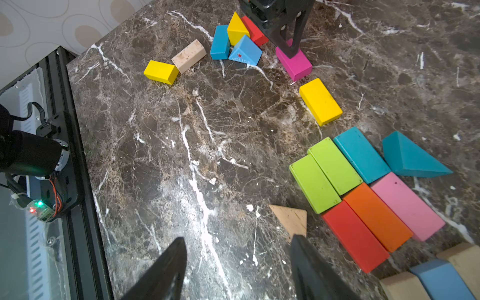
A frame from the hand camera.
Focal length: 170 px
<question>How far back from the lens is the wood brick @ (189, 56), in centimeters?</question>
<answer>about 30 cm</answer>
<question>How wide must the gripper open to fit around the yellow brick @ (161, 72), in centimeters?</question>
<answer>about 3 cm</answer>
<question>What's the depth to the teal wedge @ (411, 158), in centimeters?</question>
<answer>about 17 cm</answer>
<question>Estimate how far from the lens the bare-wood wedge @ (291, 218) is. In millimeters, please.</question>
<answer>about 180 mm</answer>
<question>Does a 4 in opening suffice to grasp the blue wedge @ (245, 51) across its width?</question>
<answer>yes</answer>
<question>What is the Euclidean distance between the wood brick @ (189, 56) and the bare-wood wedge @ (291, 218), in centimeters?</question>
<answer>about 29 cm</answer>
